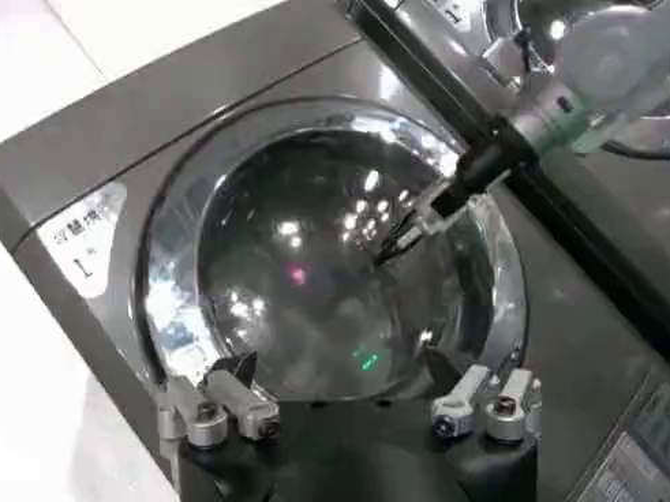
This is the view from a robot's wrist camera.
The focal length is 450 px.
> Which one's further back, pixel (x=384, y=45) or pixel (x=77, y=21)?
pixel (x=77, y=21)
> Between pixel (x=119, y=201) and pixel (x=77, y=21), what's the distance? (Unit: cm) Leave out the unit.
135.6
> Does pixel (x=500, y=358) fall at a range of less than 100 cm from the camera? Yes or no?
yes
> Straight-line distance, pixel (x=384, y=45) to pixel (x=62, y=180)? (Unit: cm) Leave out the unit.
61.3
> Give an estimate of the distance between pixel (x=393, y=37) and pixel (x=173, y=224). (Unit: cm) Leave out the unit.
55.5
> Which would the camera see as farther away: pixel (x=393, y=37) or pixel (x=62, y=180)?
pixel (x=393, y=37)
> What's the distance to pixel (x=119, y=201) from the camera position? (Unit: cm) Leave out the unit.
60.5
> What's the depth to pixel (x=173, y=224)? (Unit: cm) Leave out the unit.
59.4
